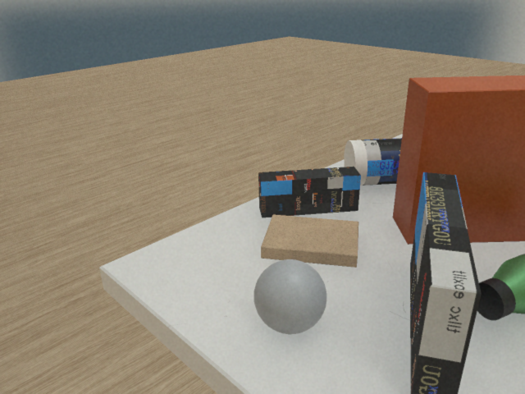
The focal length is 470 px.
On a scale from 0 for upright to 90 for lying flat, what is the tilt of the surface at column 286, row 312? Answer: 14 deg.
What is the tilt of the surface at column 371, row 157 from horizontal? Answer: 55 deg.
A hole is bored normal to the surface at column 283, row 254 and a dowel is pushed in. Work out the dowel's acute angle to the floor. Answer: 0 deg.
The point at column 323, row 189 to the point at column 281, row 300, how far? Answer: 216 mm.
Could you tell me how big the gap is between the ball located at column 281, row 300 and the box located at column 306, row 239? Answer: 62 mm.
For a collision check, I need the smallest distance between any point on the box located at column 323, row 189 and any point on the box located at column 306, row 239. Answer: 18 mm.
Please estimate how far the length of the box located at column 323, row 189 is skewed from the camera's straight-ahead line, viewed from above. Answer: 84 deg.
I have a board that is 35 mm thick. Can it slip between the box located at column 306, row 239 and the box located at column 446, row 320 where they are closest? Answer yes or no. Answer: Yes.
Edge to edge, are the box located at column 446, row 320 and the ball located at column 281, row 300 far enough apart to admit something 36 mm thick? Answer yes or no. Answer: Yes.
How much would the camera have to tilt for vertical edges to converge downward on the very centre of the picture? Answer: 64 deg.
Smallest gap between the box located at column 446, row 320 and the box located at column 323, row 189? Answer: 112 mm.
